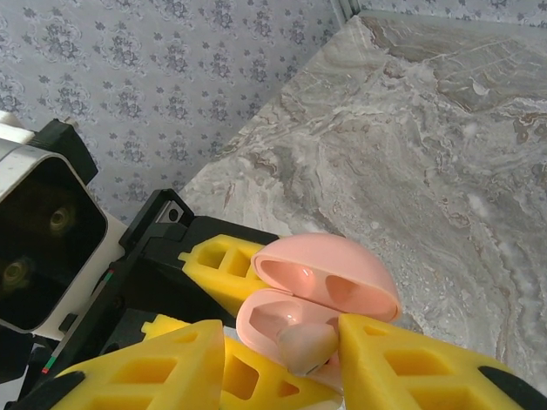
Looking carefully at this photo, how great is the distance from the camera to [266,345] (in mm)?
103

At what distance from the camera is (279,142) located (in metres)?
0.60

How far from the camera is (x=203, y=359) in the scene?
0.237 ft

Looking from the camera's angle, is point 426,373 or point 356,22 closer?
point 426,373

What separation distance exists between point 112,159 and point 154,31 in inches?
9.22

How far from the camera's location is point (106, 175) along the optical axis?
0.63m

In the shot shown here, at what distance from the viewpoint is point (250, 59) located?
678 millimetres

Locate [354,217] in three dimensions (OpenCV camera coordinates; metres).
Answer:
(0.105, 0.016, 0.444)

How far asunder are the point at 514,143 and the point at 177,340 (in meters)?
0.45

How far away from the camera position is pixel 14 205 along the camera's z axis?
3.43 inches

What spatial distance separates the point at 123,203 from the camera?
0.67m

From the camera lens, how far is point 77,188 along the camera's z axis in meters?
0.10

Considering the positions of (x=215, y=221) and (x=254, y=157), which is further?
(x=254, y=157)

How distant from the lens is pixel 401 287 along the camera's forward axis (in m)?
0.37

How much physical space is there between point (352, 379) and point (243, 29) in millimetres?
679

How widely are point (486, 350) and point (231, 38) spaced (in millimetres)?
618

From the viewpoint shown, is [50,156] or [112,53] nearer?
[50,156]

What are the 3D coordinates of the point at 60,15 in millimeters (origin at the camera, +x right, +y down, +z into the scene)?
(-305, -272, 483)

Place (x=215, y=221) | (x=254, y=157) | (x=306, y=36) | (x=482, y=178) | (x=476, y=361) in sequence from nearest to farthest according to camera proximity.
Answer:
(x=476, y=361) < (x=215, y=221) < (x=482, y=178) < (x=254, y=157) < (x=306, y=36)

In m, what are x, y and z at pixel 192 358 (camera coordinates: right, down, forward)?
(-0.016, 0.031, 0.069)

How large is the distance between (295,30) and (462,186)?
0.49 m

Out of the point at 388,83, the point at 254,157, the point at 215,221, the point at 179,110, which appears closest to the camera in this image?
the point at 215,221

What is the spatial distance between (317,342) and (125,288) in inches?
3.15
